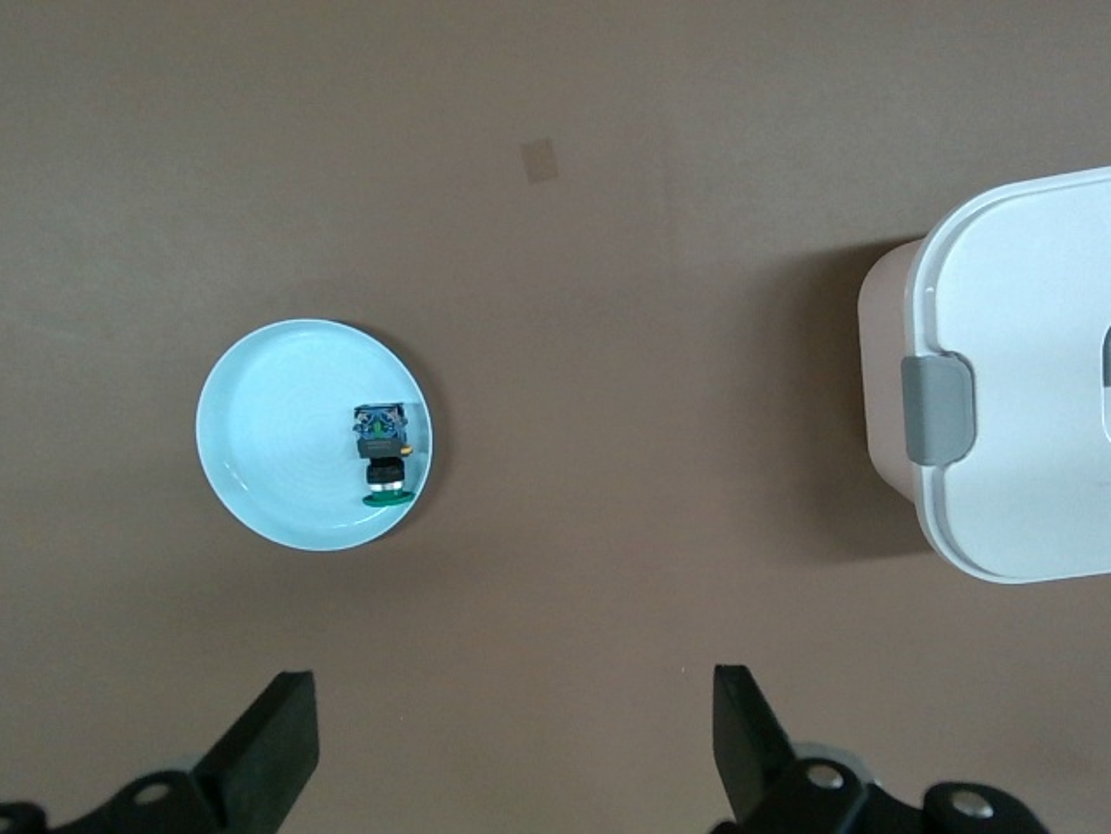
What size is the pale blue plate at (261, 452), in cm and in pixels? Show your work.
Physical span ≈ 18.6 cm
Edges: (195, 435), (433, 435)
Apparent span = 433 - 195 = 238 px
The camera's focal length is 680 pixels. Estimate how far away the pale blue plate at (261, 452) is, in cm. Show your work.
Depth = focal length · physical span / apparent span = 680 · 18.6 / 238 = 53.1 cm
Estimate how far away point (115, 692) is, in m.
0.580
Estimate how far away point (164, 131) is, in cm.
49.8
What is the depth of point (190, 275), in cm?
51.7
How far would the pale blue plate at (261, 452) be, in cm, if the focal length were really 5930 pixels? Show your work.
Depth = focal length · physical span / apparent span = 5930 · 18.6 / 238 = 463.4 cm
